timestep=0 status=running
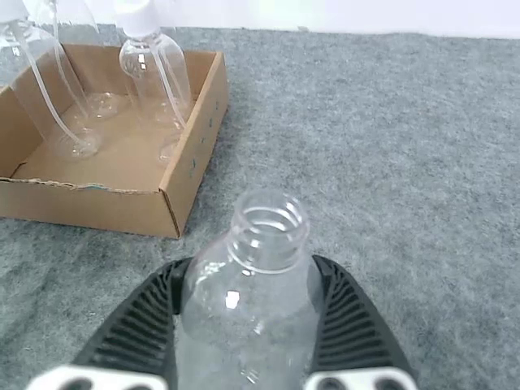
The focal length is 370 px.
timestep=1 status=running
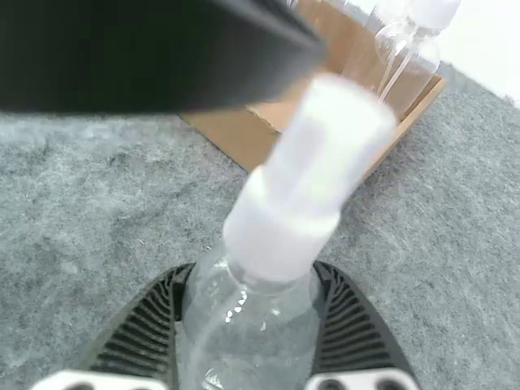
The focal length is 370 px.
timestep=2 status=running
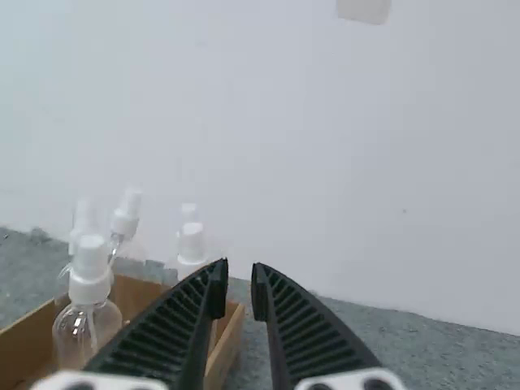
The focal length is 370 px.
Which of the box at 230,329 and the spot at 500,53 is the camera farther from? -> The spot at 500,53.
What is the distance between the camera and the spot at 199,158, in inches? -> 20.7 in.
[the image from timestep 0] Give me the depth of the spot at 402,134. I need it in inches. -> 13.2 in.
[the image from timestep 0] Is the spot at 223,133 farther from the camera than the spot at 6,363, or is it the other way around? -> The spot at 223,133.
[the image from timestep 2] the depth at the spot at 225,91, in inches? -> 19.3 in.
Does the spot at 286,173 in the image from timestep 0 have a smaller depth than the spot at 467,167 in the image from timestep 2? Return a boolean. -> True
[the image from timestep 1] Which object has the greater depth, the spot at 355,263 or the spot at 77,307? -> The spot at 355,263.
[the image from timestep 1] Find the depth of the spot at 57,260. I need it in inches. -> 7.0 in.
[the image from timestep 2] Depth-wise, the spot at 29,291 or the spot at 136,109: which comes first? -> The spot at 29,291.
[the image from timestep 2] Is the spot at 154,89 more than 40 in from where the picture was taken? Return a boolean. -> False
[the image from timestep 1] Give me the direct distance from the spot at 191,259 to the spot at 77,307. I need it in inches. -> 2.2 in.
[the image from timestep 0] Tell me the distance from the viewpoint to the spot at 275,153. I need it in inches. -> 12.8 in.
